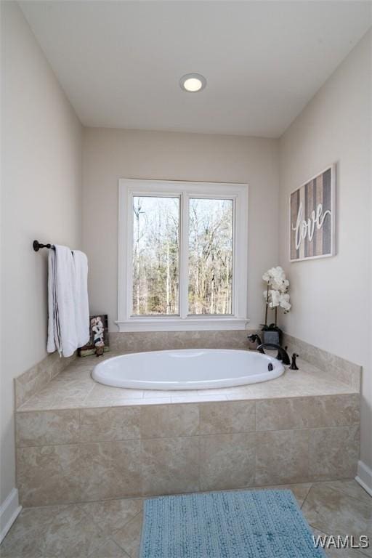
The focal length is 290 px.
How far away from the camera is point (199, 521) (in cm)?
141

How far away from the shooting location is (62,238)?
2148 millimetres

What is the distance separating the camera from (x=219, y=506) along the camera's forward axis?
1492 millimetres

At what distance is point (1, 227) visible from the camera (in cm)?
134

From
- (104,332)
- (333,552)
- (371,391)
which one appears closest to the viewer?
(333,552)

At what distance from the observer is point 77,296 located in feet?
6.75

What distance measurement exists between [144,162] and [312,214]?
153 centimetres

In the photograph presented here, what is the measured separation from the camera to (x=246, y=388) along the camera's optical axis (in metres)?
1.78

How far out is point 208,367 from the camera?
8.39 ft

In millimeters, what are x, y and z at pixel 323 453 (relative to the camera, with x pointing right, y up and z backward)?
(804, -1021, -1692)

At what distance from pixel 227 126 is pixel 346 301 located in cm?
181

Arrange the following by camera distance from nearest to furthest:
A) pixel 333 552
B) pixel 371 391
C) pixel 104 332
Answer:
pixel 333 552, pixel 371 391, pixel 104 332

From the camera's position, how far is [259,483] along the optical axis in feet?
5.39

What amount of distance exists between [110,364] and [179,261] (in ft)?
3.72

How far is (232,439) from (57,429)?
95cm

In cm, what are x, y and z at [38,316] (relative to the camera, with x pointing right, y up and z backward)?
(-89, -23, -176)

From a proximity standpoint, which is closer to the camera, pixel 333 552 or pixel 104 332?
pixel 333 552

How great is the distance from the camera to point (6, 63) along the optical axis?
4.49 feet

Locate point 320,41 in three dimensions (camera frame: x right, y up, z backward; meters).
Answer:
(0.79, 1.39, -1.70)

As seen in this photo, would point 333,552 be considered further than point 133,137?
No

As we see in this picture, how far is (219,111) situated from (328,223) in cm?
127

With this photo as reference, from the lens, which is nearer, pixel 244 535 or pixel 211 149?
pixel 244 535

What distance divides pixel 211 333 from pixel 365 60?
2.22 m
